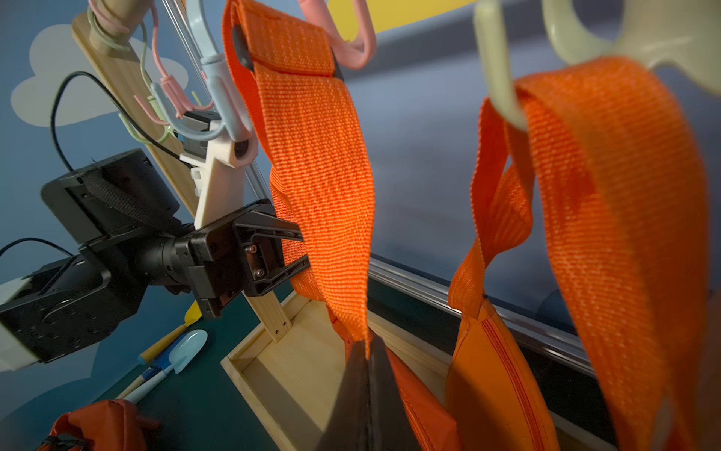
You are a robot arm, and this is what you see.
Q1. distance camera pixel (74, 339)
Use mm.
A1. about 205 millimetres

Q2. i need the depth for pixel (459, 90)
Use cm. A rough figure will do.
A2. about 32 centimetres

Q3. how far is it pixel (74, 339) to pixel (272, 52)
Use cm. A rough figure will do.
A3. about 28 centimetres

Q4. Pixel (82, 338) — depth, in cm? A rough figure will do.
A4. about 21 centimetres

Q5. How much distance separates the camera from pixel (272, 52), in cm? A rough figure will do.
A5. about 8 centimetres

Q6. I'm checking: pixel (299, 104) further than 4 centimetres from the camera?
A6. yes

